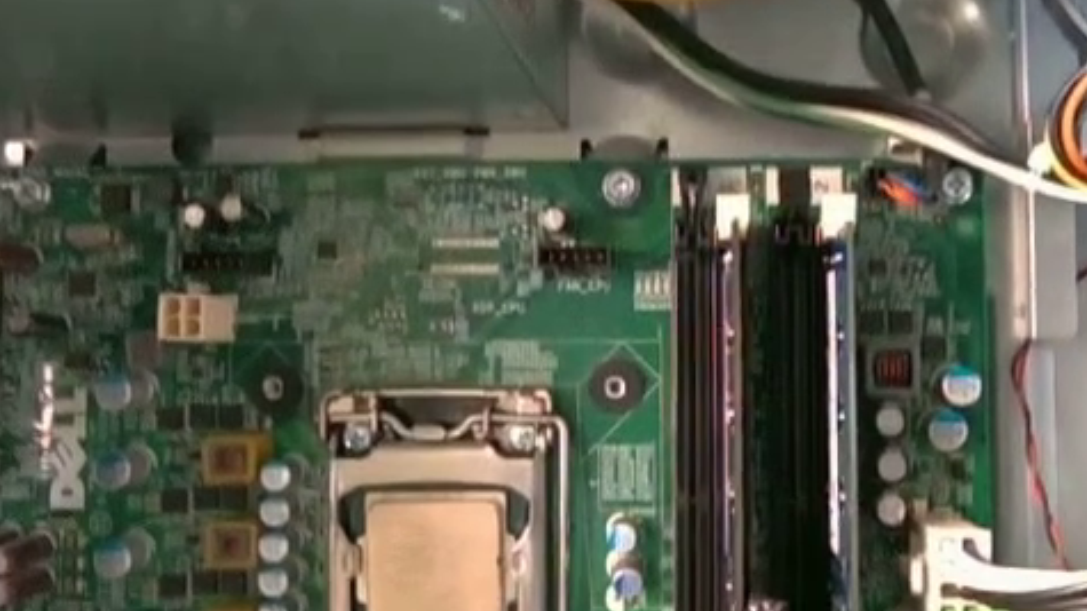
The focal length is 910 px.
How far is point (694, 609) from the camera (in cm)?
18.7
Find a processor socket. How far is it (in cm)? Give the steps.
Location: (433, 566)
Endpoints: (330, 549), (548, 549)
Span in the image = 548 - 330 = 218 px
Physical span ≈ 4.6 cm
Distance = focal length × physical span / span in the image = 910 × 4.6 / 218 = 19.2 cm
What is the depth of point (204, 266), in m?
0.197
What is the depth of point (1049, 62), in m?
0.205
